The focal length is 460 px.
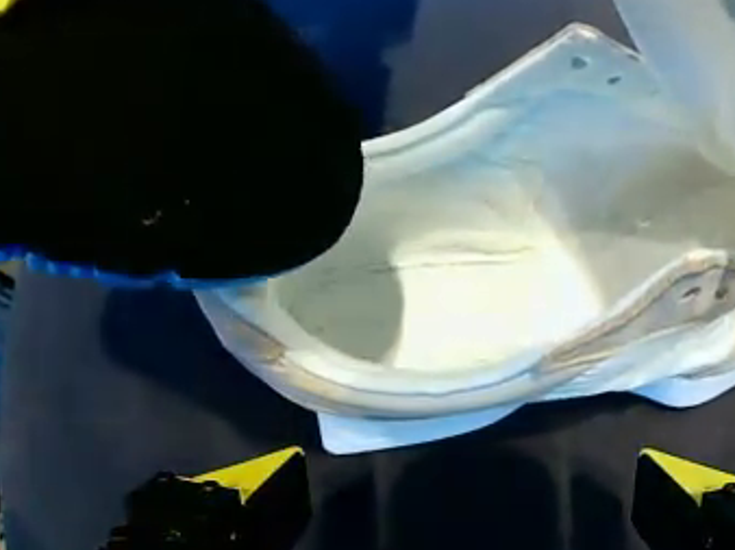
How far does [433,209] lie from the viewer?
15.7 centimetres

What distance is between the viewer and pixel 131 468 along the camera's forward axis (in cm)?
20.8

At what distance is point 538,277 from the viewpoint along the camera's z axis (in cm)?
16.6

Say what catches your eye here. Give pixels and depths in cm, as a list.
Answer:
- shoe [572, 238]: 16.2 cm

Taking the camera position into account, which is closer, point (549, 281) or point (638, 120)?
point (638, 120)

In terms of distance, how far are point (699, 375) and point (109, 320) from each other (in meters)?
0.302

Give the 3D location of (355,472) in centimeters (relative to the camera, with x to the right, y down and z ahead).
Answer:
(-0.8, 8.4, 18.4)

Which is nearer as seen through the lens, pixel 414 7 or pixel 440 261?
pixel 440 261

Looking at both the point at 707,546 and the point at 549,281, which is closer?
the point at 707,546

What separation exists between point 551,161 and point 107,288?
0.257 m

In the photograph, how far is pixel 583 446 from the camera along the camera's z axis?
0.542ft

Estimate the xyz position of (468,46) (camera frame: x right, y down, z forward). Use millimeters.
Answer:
(59, -149, 265)

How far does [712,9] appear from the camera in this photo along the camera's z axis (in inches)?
2.55

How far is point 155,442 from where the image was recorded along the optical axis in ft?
0.691

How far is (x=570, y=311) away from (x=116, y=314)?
0.245m

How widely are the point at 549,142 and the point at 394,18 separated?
0.705 ft

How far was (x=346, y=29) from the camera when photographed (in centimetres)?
29.7

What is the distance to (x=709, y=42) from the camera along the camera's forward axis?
7.4 centimetres
